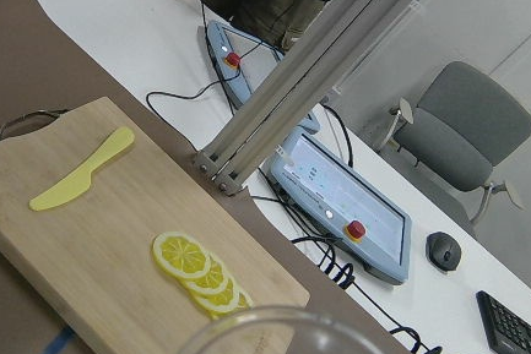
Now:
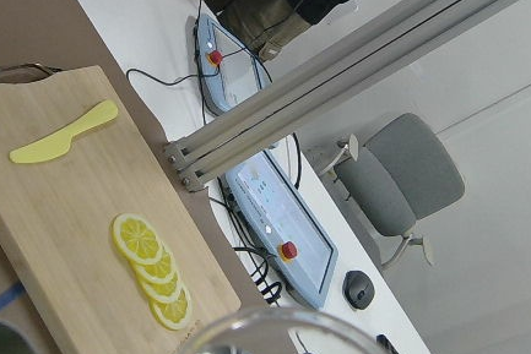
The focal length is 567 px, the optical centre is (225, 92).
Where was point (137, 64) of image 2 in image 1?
[155, 86]
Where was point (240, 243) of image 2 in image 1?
[303, 233]
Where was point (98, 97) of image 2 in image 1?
[111, 126]
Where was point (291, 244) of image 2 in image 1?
[357, 223]
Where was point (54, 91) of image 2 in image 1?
[64, 132]
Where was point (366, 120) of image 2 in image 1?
[412, 81]
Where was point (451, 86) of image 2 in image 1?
[490, 22]
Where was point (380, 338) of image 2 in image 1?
[480, 295]
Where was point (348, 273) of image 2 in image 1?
[429, 237]
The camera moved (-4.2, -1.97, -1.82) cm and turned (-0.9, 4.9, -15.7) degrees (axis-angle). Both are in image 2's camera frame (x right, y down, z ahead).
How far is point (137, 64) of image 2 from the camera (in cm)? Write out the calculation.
In image 1: (155, 86)
Lens distortion: small
Corrected for the turn = (155, 86) rotated by (0.9, -4.9, 15.7) degrees = (111, 51)
Shift in x = 111 - 137 = -26 px
Pixels from centre = 111 - 225 = -114 px
Depth = (focal length × move right - pixels from centre × move ahead) / shift = (567 × (-4.2) - (-114) × (-1.82)) / (-26) = (-2381.4 - 207.48) / (-26) = -2588.88 / (-26) = 99.6 cm
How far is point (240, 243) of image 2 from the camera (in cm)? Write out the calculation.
In image 1: (303, 233)
Lens distortion: small
Corrected for the turn = (303, 233) rotated by (0.9, -4.9, 15.7) degrees = (215, 232)
Shift in x = 215 - 240 = -25 px
Pixels from centre = 215 - 225 = -10 px
Depth = (focal length × move right - pixels from centre × move ahead) / shift = (567 × (-4.2) - (-10) × (-1.82)) / (-25) = (-2381.4 - 18.2) / (-25) = -2399.6 / (-25) = 96.0 cm
